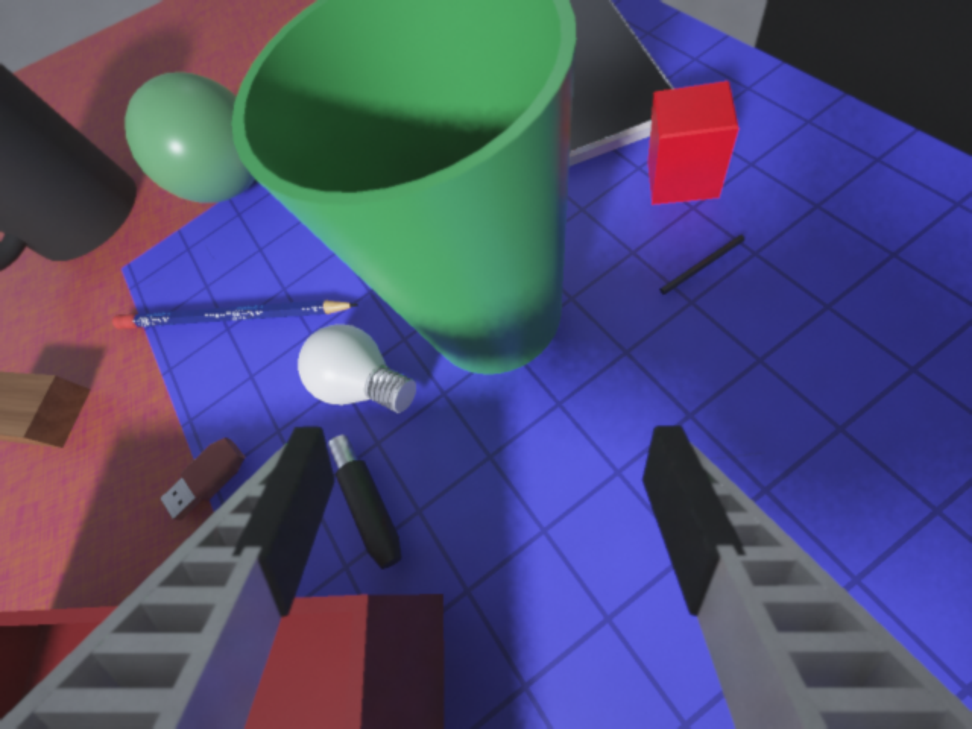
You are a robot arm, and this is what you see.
which way to nudge the arm for the ball at (x=187, y=137), left or right
Left.

which way to nudge the arm for the block at (x=691, y=142), left or right
Right.

which way to nudge the arm for the cup at (x=413, y=122), left or right
Left.

which way to nudge the arm for the point at (x=151, y=123), left or right
Left.

which way to nudge the arm for the pencil at (x=230, y=313), left or right
Left.

which way to nudge the arm for the driver bit at (x=702, y=265), left or right
Right.

Give the distance from the end effector fingertips to the plug at (x=365, y=504).
About 7.4 cm.

What advance is still needed to bring the fingertips level with the plug at (x=204, y=477)?
About 5.1 cm.

